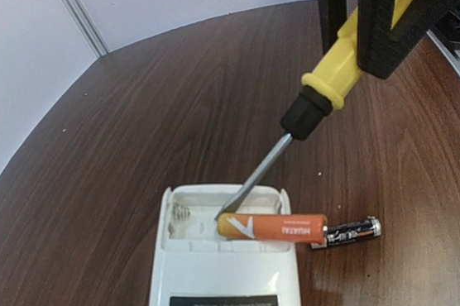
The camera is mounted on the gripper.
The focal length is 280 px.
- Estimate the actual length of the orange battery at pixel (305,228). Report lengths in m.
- I'd guess 0.041m.
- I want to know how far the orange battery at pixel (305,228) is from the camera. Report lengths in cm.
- That's 9.2cm.
